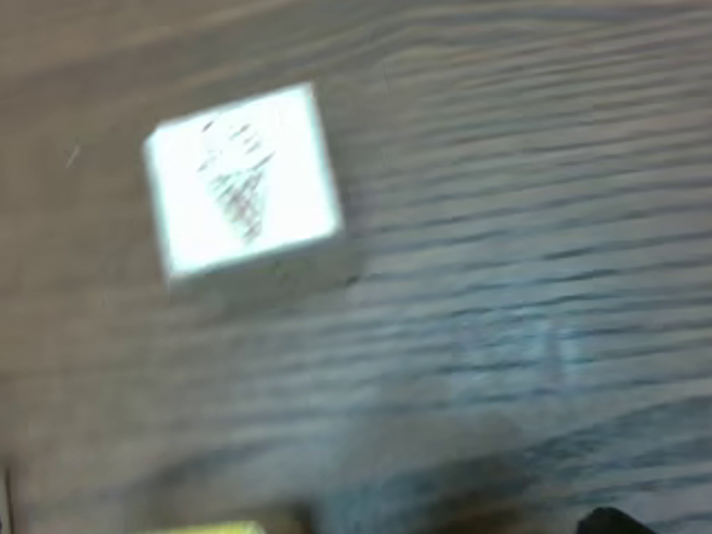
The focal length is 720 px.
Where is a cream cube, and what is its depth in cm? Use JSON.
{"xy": [250, 223], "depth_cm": 12.1}
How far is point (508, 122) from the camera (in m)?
0.151
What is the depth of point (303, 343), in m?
0.146
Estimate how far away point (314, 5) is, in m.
0.167
